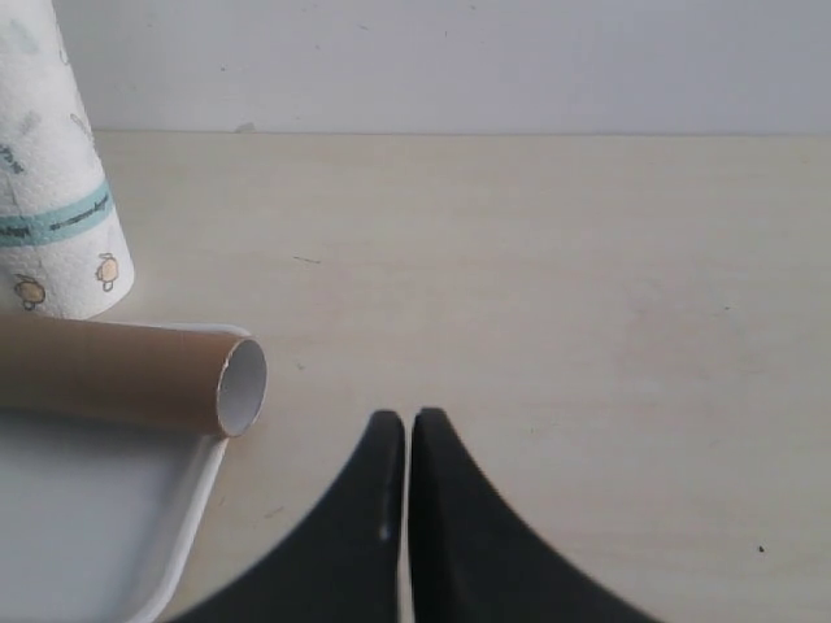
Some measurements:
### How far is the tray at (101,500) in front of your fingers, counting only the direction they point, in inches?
~6.1in.

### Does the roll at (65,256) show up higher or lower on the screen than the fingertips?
Higher.

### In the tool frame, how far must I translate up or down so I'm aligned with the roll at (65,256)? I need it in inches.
2.0in down.

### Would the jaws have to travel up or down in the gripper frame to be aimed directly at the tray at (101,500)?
Down.

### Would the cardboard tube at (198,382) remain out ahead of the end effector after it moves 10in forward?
Nope.

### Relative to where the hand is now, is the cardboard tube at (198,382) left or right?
Left.

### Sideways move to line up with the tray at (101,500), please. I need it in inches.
5.8in left.

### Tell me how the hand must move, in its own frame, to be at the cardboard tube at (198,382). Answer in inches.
3.8in left; 2.9in down; 6.3in forward.

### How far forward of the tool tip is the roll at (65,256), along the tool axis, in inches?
~11.0in.

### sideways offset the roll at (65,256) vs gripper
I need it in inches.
8.3in left.

